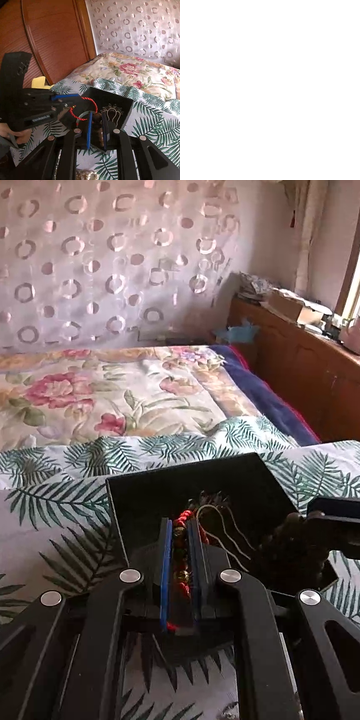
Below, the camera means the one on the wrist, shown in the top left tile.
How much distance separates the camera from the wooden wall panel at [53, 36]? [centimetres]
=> 73.8 cm.
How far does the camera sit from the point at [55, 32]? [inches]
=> 29.3 in.
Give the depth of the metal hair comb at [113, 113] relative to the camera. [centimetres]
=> 21.0 cm.
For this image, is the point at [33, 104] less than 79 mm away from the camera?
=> No.
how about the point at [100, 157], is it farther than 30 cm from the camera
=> No.
